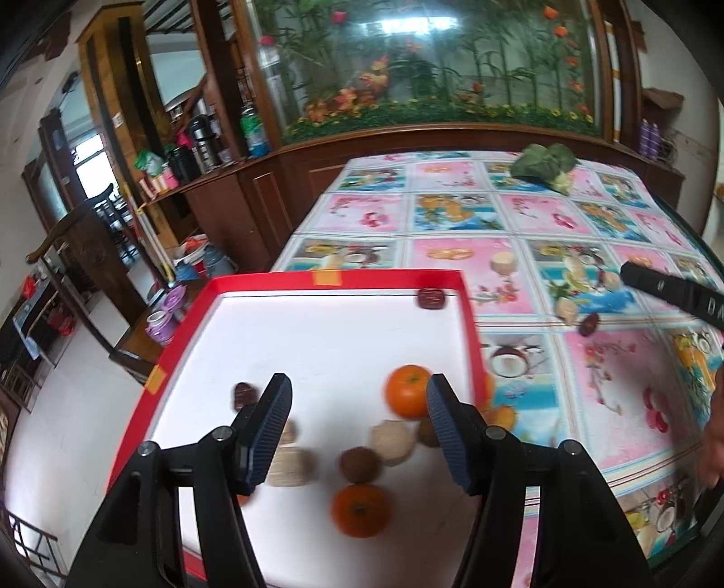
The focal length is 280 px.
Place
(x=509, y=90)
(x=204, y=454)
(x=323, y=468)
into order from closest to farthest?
(x=204, y=454), (x=323, y=468), (x=509, y=90)

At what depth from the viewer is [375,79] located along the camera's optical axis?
96.6 cm

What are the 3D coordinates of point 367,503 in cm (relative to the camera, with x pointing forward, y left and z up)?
(11.5, -0.4, -10.0)

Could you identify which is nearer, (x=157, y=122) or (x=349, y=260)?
(x=349, y=260)

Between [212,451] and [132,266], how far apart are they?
380.9cm

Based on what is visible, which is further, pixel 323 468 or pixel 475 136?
pixel 475 136

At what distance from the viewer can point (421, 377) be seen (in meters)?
0.16

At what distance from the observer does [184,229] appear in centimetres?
171.9

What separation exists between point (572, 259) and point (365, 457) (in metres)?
0.31

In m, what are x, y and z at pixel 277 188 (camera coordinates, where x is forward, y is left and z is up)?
(1.359, 0.440, 0.631)

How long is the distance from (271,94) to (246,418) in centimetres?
155.4

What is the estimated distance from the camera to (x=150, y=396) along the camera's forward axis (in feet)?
0.60

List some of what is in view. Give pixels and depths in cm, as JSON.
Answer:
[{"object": "red-rimmed white tray", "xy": [389, 275], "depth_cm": 24.9}, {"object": "date", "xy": [588, 324], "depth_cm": 18.0}, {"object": "brown round fruit", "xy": [360, 464], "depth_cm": 13.6}]

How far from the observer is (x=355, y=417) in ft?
0.58

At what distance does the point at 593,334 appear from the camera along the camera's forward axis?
0.609 feet

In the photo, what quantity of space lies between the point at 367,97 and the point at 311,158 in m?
0.42

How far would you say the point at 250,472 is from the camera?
63mm

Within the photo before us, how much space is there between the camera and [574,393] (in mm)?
157
